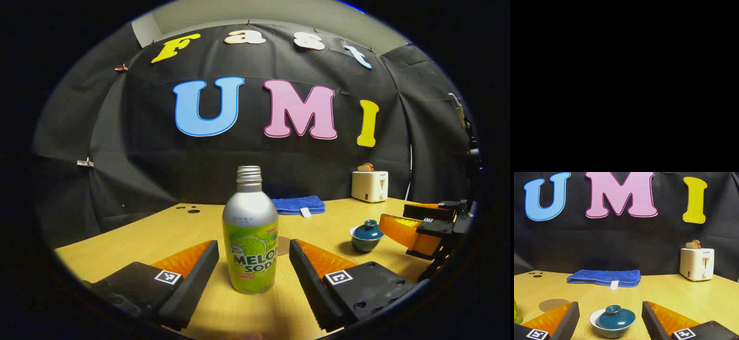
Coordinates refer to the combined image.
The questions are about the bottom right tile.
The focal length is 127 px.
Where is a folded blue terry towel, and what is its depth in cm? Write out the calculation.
Location: (604, 277)
Opposite edges: (566, 278), (640, 278)
Size in the image = 640 - 566 = 74 px
Physical size: about 36.0 cm
Depth = focal length * physical size / size in the image = 127 * 36.0 / 74 = 61.8 cm
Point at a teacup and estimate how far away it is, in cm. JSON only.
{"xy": [611, 322], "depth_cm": 17.6}
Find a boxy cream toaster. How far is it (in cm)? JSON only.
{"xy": [697, 263], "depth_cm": 49.6}
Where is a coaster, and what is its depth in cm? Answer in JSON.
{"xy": [552, 305], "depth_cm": 31.6}
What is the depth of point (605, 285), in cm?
55.5
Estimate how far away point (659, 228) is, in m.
0.67
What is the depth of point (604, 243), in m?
0.72
